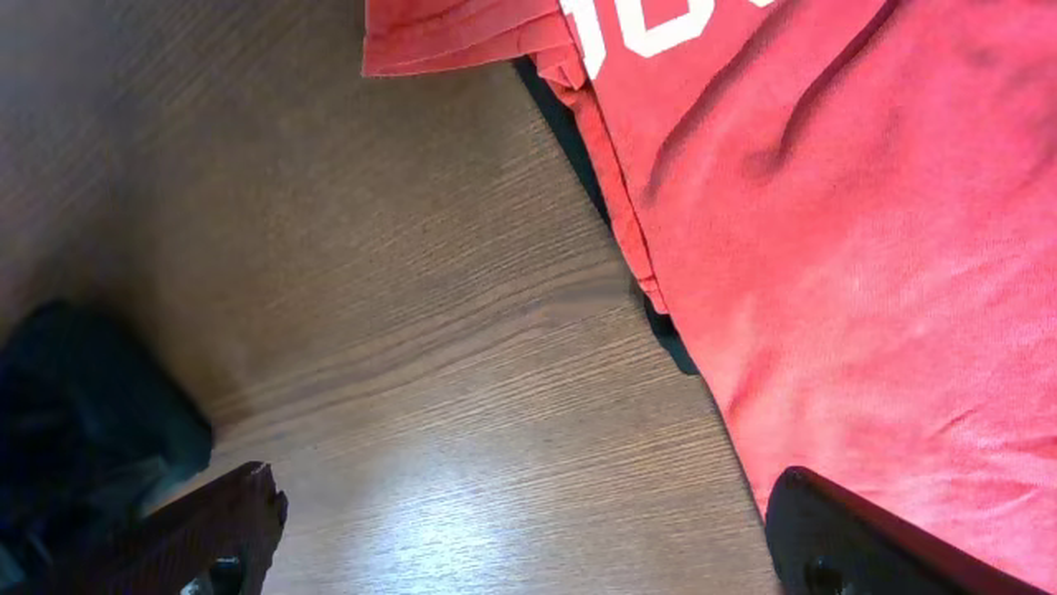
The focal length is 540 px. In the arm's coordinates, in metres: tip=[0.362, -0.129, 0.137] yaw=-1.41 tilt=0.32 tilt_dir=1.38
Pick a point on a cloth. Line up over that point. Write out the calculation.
Cloth: at (820, 133)
Spot straight below the gripper: (628, 275)
Gap right in the image ~ 0.058 m
Gap up in the image ~ 0.058 m
Image right, in the arm's axes = (cos(yaw), sin(yaw)) = (cos(-1.41), sin(-1.41)) = (0.160, -0.987)
Image up, in the arm's axes = (-sin(yaw), cos(yaw)) = (0.987, 0.160)
Move = gap right * image right + gap up * image up = 0.058 * (0.160, -0.987) + 0.058 * (0.987, 0.160) = (0.067, -0.048) m
Goal = tip + move = (0.362, -0.129) + (0.067, -0.048) = (0.429, -0.177) m
Distance to move = sqrt(0.067**2 + (-0.048)**2) = 0.082 m
Lined up before moving (within 0.02 m)? 0.082 >= 0.02, so no
